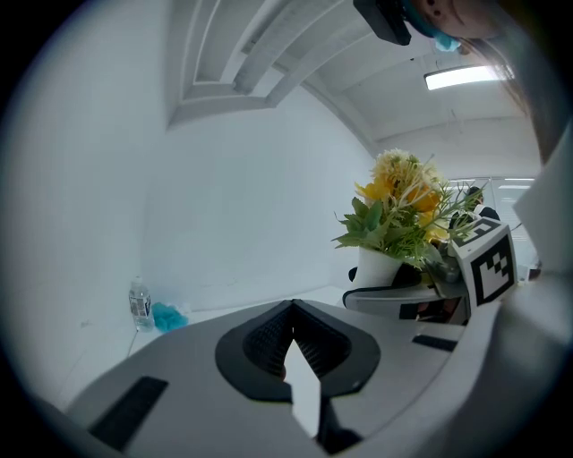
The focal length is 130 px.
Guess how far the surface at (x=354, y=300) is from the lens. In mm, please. 126 millimetres
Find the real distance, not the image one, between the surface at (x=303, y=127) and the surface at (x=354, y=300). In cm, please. 64.9 centimetres
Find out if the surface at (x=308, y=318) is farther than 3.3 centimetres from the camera yes
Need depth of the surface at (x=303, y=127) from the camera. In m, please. 0.508 metres
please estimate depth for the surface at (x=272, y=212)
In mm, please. 510 millimetres
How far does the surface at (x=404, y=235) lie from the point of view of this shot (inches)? 4.0 inches
